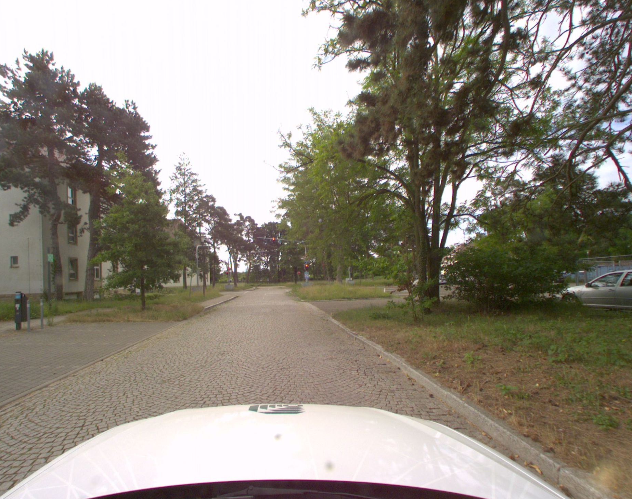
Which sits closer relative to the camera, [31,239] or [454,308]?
[454,308]

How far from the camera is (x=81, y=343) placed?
8.47 m

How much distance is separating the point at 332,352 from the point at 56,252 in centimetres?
2477

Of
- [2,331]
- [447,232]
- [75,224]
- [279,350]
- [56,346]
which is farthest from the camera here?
[75,224]

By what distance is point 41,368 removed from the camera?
19.7 feet

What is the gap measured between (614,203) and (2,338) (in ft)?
57.5

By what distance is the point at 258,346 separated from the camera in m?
7.54

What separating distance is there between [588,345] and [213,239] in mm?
66914

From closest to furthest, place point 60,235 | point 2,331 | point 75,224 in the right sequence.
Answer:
point 2,331, point 75,224, point 60,235

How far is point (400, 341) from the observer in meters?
7.11

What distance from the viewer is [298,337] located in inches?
348

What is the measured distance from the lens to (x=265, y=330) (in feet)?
32.4

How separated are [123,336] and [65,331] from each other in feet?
9.56

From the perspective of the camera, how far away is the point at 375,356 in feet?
22.0

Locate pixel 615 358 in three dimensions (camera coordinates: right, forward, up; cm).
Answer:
(370, 464, -139)

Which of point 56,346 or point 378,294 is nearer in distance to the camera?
point 56,346

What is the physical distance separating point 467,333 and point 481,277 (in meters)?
5.23

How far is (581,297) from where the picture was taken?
1263 cm

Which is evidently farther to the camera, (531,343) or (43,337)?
(43,337)

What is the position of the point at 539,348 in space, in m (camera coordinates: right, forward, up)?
(3.41, 5.59, -1.54)

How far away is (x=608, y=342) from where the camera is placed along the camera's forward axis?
5.44m

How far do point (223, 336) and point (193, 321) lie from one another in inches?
212

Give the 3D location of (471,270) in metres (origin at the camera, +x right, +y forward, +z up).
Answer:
(4.77, 11.26, -0.69)
